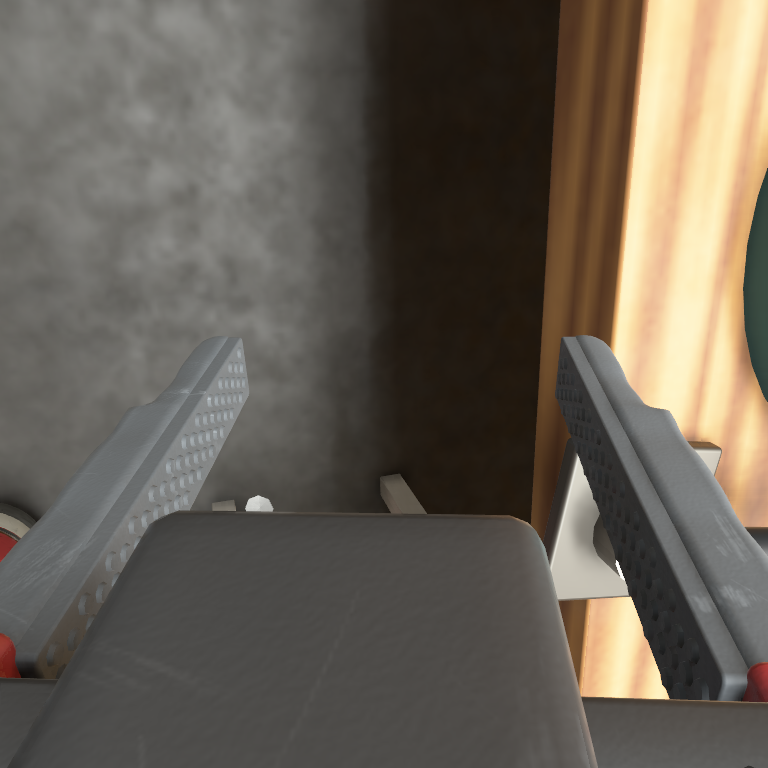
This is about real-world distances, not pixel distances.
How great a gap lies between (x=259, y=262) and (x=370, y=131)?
24.6cm

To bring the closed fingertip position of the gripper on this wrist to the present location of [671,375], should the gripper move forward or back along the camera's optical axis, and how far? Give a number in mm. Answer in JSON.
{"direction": "forward", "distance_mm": 64}

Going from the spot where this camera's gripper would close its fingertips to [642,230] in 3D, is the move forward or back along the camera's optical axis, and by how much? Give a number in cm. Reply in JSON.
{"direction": "forward", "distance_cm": 4.3}

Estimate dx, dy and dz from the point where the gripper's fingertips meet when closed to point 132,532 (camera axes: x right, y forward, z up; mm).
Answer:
(-44, -65, -29)

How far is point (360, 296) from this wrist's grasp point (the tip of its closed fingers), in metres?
0.840

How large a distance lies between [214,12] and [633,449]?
90.1cm

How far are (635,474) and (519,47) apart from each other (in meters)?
0.992

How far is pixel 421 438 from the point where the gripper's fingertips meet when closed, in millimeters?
944

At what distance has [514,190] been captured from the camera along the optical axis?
1013mm

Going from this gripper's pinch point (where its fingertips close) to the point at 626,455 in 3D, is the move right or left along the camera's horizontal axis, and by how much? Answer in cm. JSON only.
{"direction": "right", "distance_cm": 3.9}

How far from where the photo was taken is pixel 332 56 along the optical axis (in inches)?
34.69

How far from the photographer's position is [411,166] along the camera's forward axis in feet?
3.140

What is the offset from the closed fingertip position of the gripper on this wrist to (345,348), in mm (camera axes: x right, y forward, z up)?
(-65, 848, 51)

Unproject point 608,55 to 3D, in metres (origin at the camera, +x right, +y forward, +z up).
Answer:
(0.072, 0.207, 0.105)

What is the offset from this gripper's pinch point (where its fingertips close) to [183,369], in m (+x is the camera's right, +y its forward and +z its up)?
(-0.051, -0.018, -0.001)

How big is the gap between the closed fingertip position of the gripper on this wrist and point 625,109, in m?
0.113

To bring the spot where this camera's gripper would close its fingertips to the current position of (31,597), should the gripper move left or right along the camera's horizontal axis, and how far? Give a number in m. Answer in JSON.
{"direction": "left", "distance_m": 0.051}

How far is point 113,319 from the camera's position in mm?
908

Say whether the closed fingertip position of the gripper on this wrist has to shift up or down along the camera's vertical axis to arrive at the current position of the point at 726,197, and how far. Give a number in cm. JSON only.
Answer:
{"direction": "up", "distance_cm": 5.8}

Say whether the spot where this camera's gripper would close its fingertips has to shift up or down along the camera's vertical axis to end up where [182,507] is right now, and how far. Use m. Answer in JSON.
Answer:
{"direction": "down", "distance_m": 0.029}
